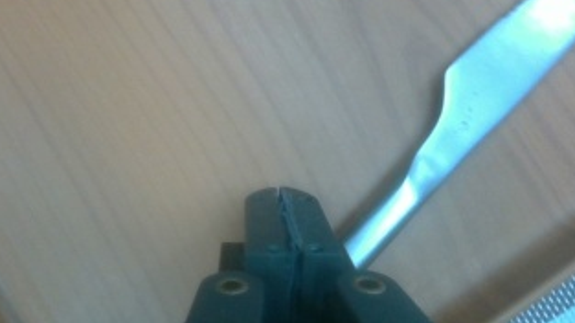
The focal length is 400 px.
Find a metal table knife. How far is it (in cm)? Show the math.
Location: (500, 68)
Edge pixels: (444, 74), (497, 123)
Span in the image = √((497 - 444)² + (123 - 74)²) = 72 px
True span ≈ 2.2 cm
Distance from the camera = focal length · true span / span in the image = 400 · 2.2 / 72 = 12.2 cm
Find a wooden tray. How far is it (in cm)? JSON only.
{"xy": [83, 105], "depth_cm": 11.7}
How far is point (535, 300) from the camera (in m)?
0.117
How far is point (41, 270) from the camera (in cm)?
11.5
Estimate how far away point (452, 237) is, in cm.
11.8
